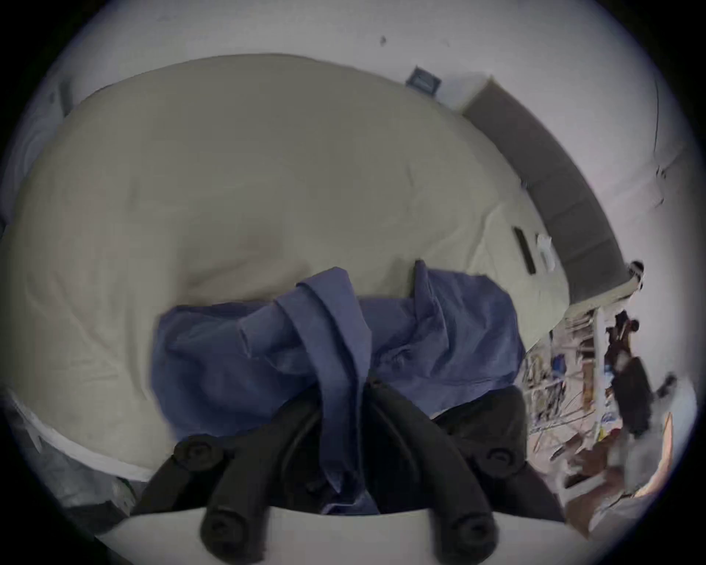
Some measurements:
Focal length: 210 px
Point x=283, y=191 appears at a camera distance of 22.9 cm.
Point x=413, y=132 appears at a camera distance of 42.3 cm.
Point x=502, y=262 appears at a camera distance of 37.3 cm.
